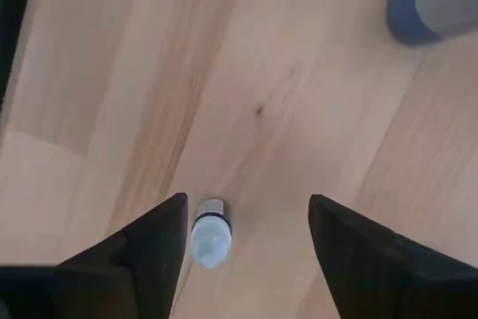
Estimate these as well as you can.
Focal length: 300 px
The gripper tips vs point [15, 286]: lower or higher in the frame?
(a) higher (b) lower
(a)
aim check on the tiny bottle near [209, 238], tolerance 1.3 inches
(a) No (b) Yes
(b)
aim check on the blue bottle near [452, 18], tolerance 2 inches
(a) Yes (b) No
(b)
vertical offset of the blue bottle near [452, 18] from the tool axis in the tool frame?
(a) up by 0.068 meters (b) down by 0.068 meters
(a)
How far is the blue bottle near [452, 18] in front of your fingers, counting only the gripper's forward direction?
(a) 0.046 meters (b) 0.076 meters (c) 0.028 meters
(c)
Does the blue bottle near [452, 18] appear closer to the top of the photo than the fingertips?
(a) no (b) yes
(b)
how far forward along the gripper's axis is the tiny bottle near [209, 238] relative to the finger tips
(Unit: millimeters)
6 millimeters
